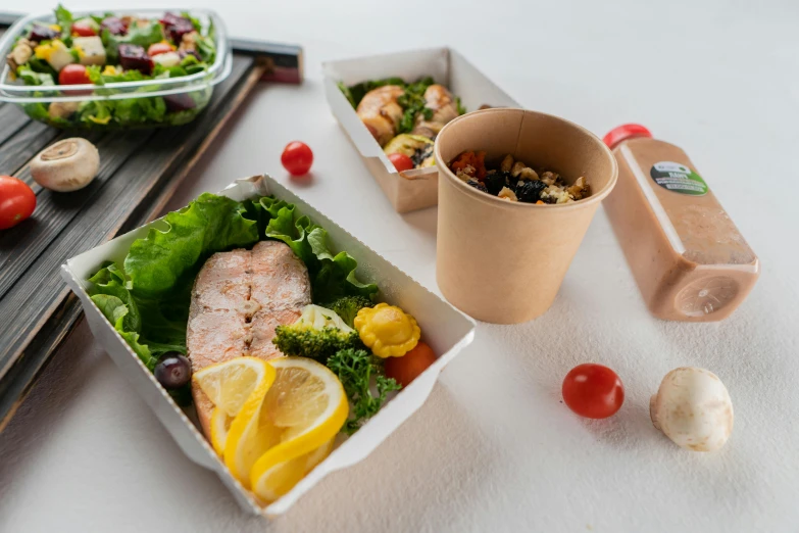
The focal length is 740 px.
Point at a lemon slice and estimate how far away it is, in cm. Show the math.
Location: (288, 423)
Opposite edges: (238, 479), (332, 372)
Apparent size = √((332 − 238)² + (479 − 372)²) = 142 px
Physical size ≈ 6.5 cm
Distance = focal length × physical size ÷ apparent size = 740 × 6.5 ÷ 142 = 33.9 cm
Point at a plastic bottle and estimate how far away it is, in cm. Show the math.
Location: (675, 232)
Opposite edges: (619, 126), (721, 318)
Apparent size = √((721 − 619)² + (318 − 126)²) = 217 px
Physical size ≈ 13.0 cm
Distance = focal length × physical size ÷ apparent size = 740 × 13.0 ÷ 217 = 44.3 cm
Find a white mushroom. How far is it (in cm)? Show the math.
Location: (693, 409)
Opposite edges: (665, 375), (722, 445)
Apparent size = √((722 − 665)² + (445 − 375)²) = 90 px
Physical size ≈ 4.5 cm
Distance = focal length × physical size ÷ apparent size = 740 × 4.5 ÷ 90 = 37.0 cm
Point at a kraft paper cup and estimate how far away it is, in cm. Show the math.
Location: (505, 231)
Opposite edges: (481, 319), (544, 114)
Apparent size = √((544 − 481)² + (319 − 114)²) = 214 px
Physical size ≈ 11.8 cm
Distance = focal length × physical size ÷ apparent size = 740 × 11.8 ÷ 214 = 40.8 cm
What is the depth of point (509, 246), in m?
0.383
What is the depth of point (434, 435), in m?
0.381
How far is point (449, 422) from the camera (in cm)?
38.7
